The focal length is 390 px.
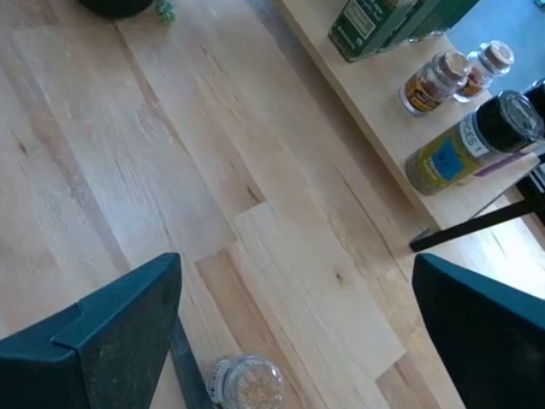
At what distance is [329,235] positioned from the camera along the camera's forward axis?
36.5 centimetres

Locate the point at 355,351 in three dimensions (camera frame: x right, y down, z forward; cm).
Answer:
(7.0, 12.5, 33.3)

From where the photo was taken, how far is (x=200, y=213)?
12.85 inches

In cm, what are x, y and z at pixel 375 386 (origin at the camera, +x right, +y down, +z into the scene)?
(8.6, 15.2, 32.8)

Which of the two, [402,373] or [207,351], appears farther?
[402,373]

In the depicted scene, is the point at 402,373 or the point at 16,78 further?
the point at 402,373

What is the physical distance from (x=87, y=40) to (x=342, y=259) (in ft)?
1.01

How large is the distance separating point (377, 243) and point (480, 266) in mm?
130

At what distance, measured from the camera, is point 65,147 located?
0.30m

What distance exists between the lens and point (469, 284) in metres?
0.08

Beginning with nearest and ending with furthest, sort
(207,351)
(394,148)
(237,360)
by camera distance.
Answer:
1. (237,360)
2. (207,351)
3. (394,148)

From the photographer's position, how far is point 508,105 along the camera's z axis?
28.5cm

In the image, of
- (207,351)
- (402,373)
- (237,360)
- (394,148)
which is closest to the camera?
(237,360)

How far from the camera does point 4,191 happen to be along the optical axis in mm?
277

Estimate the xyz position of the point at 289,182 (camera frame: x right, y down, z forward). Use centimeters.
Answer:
(1.6, -2.1, 37.0)

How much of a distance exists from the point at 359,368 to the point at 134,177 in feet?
0.81

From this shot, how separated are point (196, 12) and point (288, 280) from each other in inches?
11.48

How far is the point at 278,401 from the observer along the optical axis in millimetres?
241

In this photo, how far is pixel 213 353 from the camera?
291 mm

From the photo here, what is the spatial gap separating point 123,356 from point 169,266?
0.03 m

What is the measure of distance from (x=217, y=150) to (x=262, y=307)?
0.473 ft

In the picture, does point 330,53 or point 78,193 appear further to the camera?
point 330,53

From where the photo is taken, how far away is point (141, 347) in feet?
0.26
